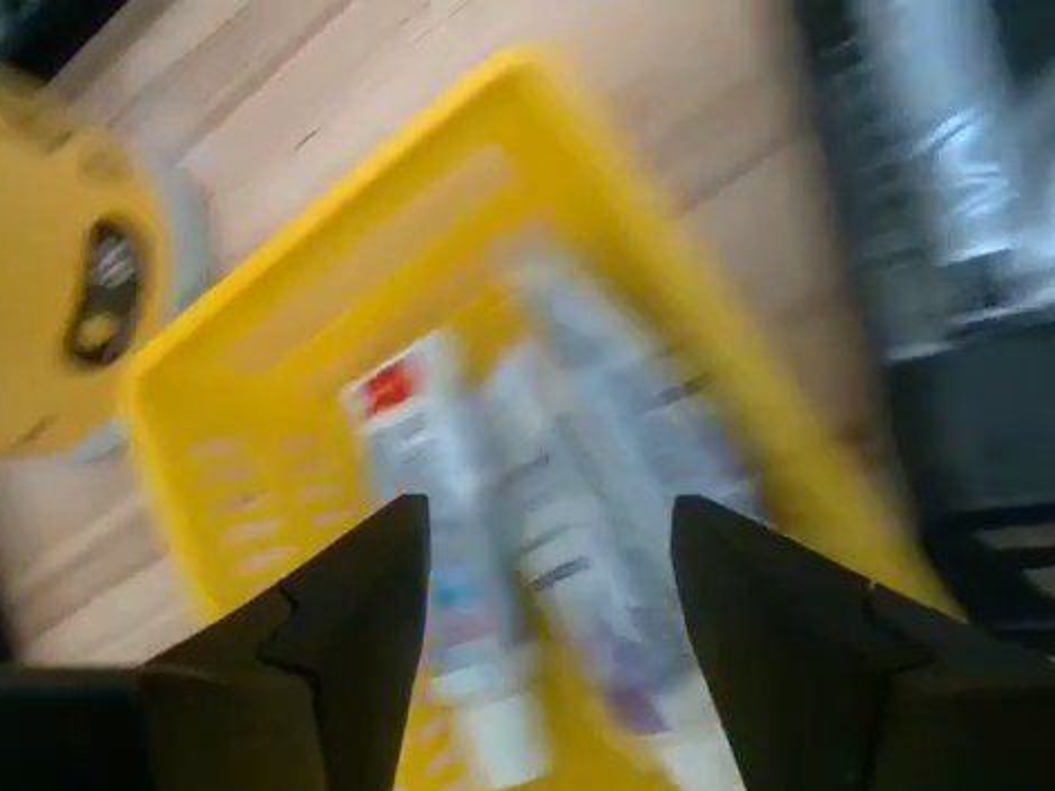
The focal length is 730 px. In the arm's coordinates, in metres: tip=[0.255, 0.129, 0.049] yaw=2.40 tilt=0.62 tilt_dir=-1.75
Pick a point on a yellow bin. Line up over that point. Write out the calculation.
Yellow bin: at (250, 379)
Where the gripper would land: (592, 532)
Offset right in the picture ≈ -0.079 m
Offset up in the picture ≈ 0.035 m
Picture right, in the arm's axes = (cos(yaw), sin(yaw)) = (cos(2.40), sin(2.40)) = (-0.737, 0.675)
Picture up, in the arm's axes = (-sin(yaw), cos(yaw)) = (-0.675, -0.737)
Move = offset right · picture right + offset up · picture up = -0.079 · (-0.737, 0.675) + 0.035 · (-0.675, -0.737) = (0.035, -0.079) m
New position = tip + move = (0.255, 0.129) + (0.035, -0.079) = (0.290, 0.050) m
Length of the move = √(0.035² + (-0.079)²) = 0.086 m
Lined up before the move (within 0.02 m)? 0.086 ≥ 0.02, so no
